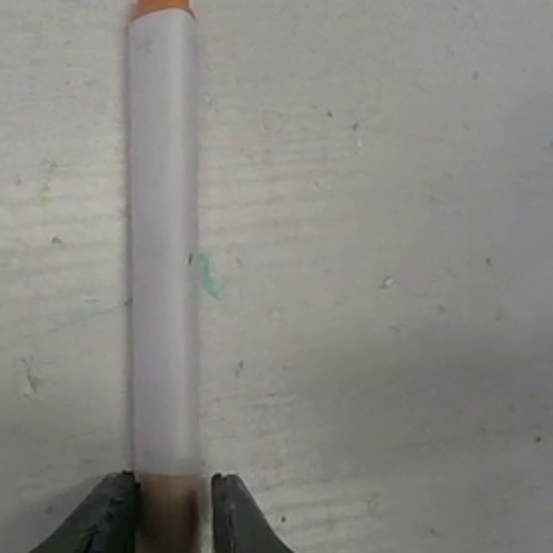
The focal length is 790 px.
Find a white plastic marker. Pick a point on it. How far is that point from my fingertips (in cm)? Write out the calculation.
Where the fingertips would meet: pixel (174, 498), depth ≈ 14.8 cm
White plastic marker: pixel (161, 31), depth ≈ 14.4 cm
Forward = object depth − fingertip depth = 14.4 − 14.8 = -0.4 cm
Right of the fingertips ≈ -0.2 cm
Down from the fingertips ≈ -8.7 cm
Total distance = √(forward² + right² + down²) = √((-0.4)² + (-0.2)² + (-8.7)²) = 8.7 cm
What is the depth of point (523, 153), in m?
0.179
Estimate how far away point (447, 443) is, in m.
0.174
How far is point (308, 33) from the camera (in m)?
0.163
